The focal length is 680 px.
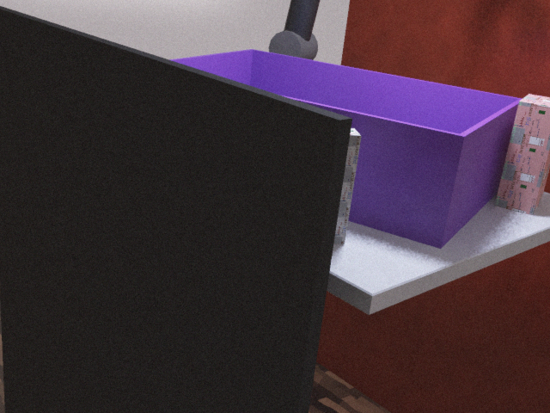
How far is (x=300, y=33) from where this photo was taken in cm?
156.1

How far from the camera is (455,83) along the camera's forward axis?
69.29 inches

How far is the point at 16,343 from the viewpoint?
58.57 inches

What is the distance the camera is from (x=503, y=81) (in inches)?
65.54

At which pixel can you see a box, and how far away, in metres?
(530, 153), 1.165 metres

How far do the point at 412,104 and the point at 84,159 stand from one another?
662 millimetres

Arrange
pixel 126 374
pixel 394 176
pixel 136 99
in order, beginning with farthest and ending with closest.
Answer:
1. pixel 126 374
2. pixel 394 176
3. pixel 136 99

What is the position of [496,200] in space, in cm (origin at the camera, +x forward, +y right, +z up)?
(121.4, 38.9, 1.1)

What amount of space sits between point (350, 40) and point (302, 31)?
1.523 feet

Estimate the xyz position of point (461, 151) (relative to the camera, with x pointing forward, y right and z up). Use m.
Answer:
(0.956, 0.258, 0.077)

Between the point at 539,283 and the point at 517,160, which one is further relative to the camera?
the point at 539,283

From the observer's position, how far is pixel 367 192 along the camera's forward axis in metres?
1.045

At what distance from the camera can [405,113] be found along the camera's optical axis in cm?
139.2

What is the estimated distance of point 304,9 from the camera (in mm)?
1540

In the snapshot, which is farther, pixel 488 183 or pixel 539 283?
pixel 539 283

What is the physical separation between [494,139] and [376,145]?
241 millimetres

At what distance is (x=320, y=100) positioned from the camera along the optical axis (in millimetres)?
1480

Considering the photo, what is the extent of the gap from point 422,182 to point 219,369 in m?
0.392
